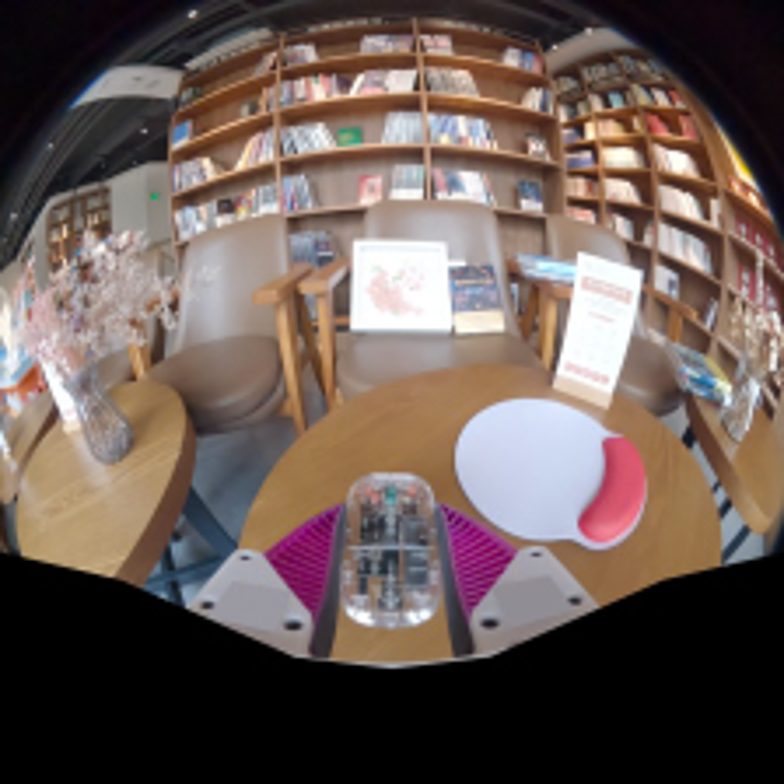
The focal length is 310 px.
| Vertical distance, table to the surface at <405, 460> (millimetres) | 0 |
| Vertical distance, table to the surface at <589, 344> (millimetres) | 89 |
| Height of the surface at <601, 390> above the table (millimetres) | 22 |
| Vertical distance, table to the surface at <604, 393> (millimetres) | 19 |
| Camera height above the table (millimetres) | 255 |
